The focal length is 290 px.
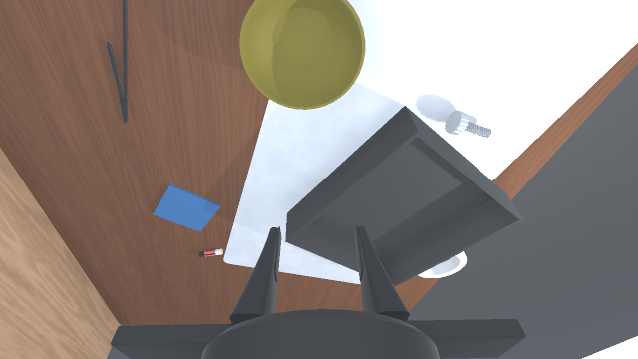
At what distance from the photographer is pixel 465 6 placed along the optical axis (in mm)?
288

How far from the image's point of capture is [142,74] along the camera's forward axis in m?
0.323

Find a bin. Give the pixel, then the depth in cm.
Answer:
[401,202], 47.7 cm

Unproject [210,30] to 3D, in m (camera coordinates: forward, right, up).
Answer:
(0.295, -0.109, 0.150)

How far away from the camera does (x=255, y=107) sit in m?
0.355

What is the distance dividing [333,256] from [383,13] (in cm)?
35.9

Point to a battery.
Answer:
(210,252)

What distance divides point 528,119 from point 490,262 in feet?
7.732

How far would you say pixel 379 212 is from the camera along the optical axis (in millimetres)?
492

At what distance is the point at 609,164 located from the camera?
1.647 meters

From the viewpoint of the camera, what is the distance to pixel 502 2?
0.941 ft

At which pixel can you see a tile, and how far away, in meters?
(185,208), 0.468 meters

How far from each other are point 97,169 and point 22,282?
0.718ft

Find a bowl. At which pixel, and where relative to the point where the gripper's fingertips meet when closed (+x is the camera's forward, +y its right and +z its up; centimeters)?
[302,50], offset (17.2, -1.7, 15.9)

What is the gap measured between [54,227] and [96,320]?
11.35 inches

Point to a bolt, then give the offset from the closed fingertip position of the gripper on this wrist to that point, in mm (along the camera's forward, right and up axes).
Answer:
[462, 124], offset (215, 171, 90)

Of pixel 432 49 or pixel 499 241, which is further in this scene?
pixel 499 241

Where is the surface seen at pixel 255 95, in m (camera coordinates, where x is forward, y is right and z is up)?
(0.344, -0.074, 0.099)

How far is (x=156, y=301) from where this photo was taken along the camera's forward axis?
27.09 inches

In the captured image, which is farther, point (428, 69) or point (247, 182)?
point (247, 182)

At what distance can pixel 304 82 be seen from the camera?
1.063ft

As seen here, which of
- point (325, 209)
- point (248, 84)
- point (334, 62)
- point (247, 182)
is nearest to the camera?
point (334, 62)
